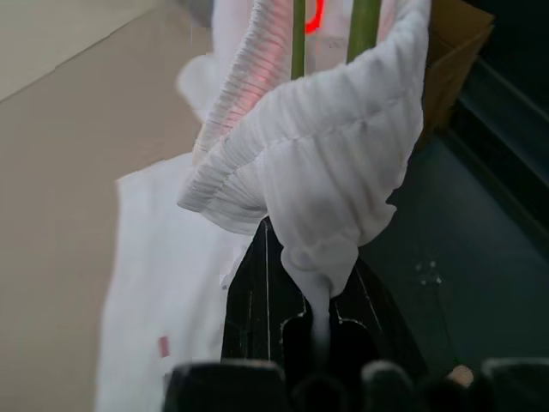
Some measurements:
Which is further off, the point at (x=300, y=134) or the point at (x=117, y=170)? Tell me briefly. The point at (x=117, y=170).
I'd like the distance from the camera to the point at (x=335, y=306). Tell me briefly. 61 millimetres, roughly.
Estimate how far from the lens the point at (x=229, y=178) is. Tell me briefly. It's 84 millimetres away.
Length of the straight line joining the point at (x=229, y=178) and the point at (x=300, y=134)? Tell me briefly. Around 28 millimetres, point to point.
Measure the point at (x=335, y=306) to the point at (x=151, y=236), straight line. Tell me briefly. It comes to 289 millimetres.
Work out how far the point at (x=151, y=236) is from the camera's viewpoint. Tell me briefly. Roughly 322 millimetres.
